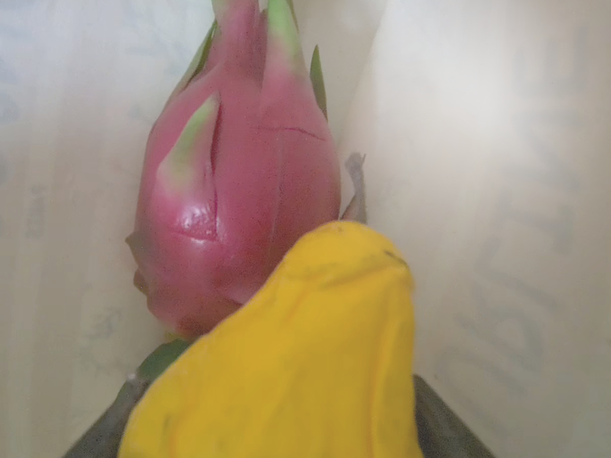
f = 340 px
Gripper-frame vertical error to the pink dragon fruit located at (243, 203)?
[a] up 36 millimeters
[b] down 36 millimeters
a
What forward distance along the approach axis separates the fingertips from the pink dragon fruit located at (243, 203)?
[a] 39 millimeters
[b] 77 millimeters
a
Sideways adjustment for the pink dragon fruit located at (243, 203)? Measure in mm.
left 10 millimeters
